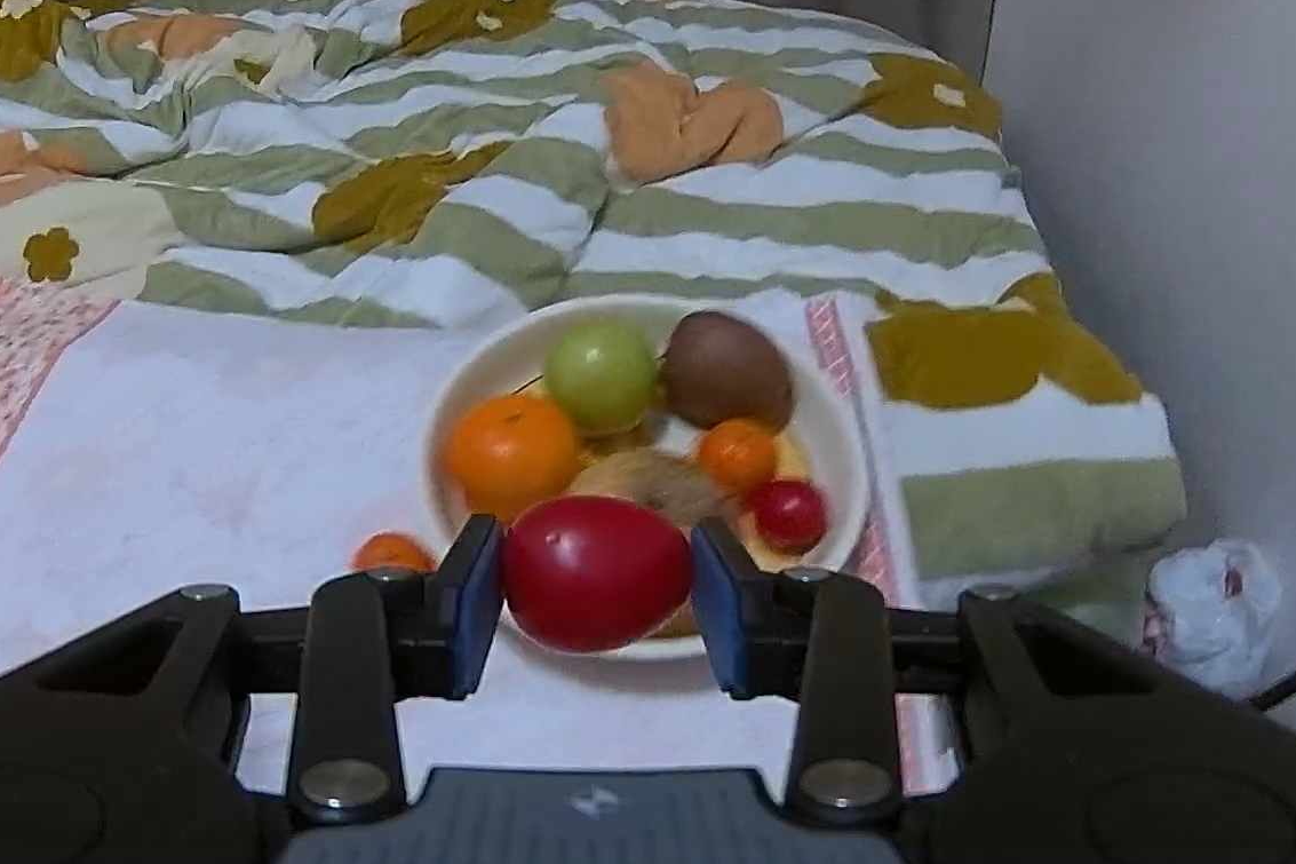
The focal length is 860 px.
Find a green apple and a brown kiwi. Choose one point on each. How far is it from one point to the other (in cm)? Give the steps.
Green apple: at (599, 370), depth ≈ 38.7 cm
Brown kiwi: at (726, 365), depth ≈ 39.8 cm
Gap across the image ≈ 6.0 cm
Depth gap = 39.8 − 38.7 = 1.1 cm
Total distance = √(gap across the image² + depth gap²) = √(6.0² + 1.1²) = 6.1 cm
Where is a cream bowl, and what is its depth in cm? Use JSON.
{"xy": [843, 432], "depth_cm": 38.2}
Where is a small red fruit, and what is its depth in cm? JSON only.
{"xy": [792, 510], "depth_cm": 35.2}
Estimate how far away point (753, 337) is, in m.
0.403
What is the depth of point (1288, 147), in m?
0.575
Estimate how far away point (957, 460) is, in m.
0.546
